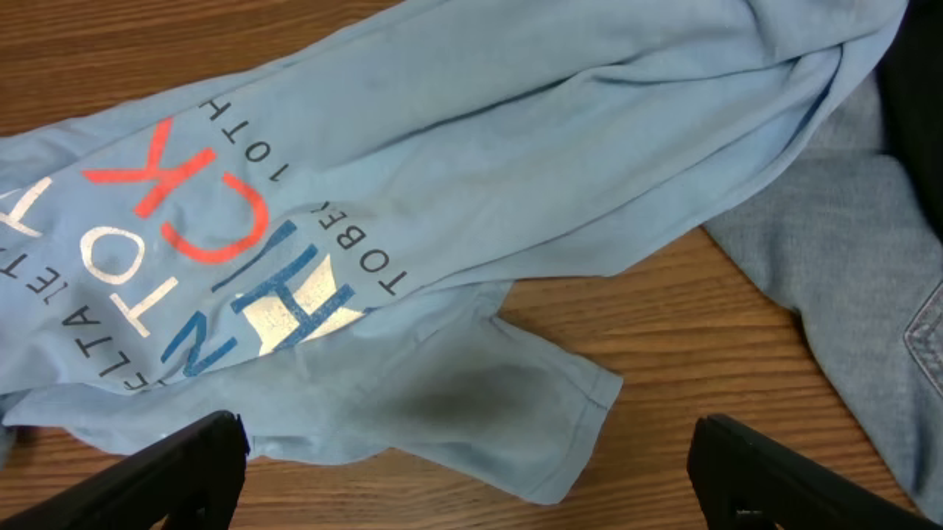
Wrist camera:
Prompt: How far must I push the gripper forward so the fingertips line up with the denim at (830, 240)?
Response: Roughly 0.159 m

Prompt: How far should the hand move laterally to line up with the denim at (830, 240)?
Response: Right by 0.188 m

